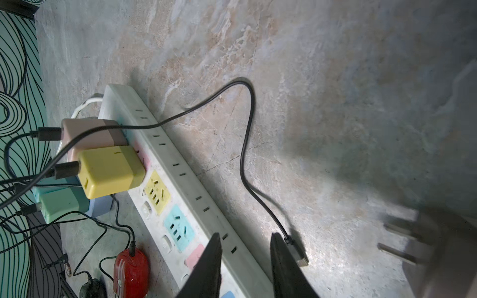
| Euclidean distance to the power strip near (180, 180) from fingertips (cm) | 9.5 |
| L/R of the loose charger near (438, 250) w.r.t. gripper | right |
